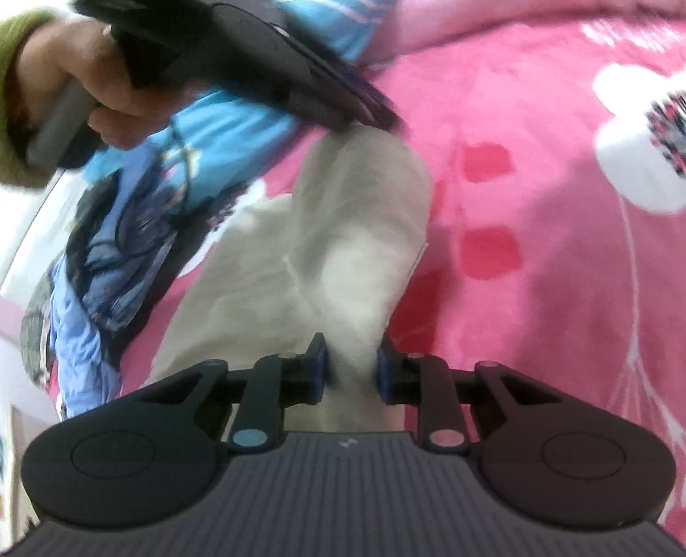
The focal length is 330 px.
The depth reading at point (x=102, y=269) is 37 centimetres.
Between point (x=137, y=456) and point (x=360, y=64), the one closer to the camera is point (x=137, y=456).
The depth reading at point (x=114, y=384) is 37 centimetres.
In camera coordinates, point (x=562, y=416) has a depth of 6 centimetres.
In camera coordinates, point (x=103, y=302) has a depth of 37 centimetres.
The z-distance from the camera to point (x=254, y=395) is 7 centimetres.
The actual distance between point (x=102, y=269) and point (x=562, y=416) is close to 49 centimetres.
